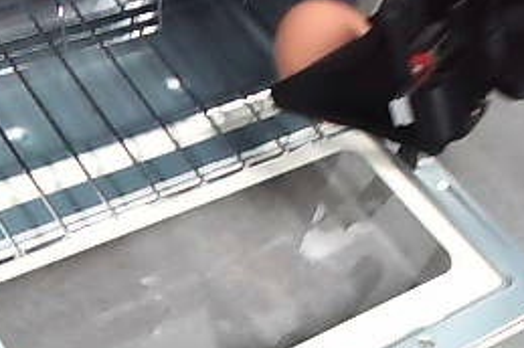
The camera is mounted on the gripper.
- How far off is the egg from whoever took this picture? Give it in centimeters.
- Roughly 43.5 centimetres
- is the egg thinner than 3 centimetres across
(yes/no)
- No
